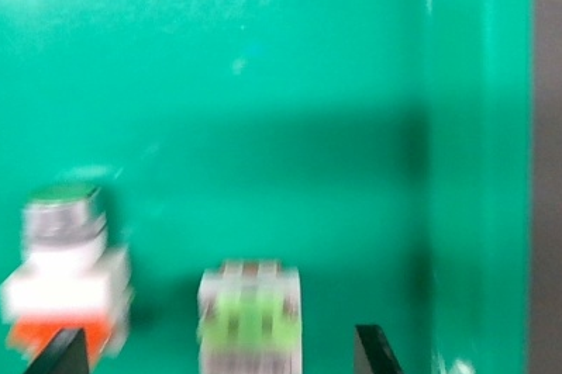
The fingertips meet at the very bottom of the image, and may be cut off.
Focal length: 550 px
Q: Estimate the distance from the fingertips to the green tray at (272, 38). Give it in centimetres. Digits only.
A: 11.5
